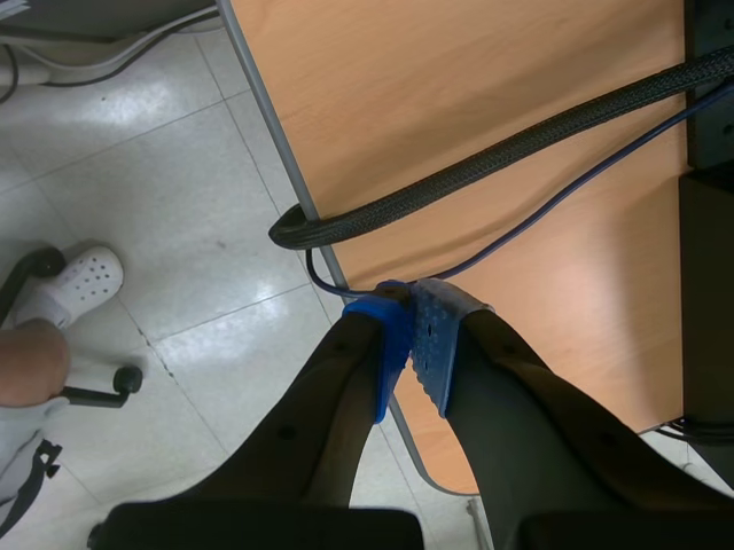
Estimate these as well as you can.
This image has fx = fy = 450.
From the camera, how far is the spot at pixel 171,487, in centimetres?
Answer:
130.3 centimetres
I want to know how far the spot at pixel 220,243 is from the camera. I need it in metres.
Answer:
1.000 metres
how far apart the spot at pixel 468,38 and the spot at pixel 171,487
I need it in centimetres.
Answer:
143.4 centimetres
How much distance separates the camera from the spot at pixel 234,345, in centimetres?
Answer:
111.6 centimetres
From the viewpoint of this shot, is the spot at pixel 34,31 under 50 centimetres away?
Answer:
no
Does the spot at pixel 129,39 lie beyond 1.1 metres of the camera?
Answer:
no
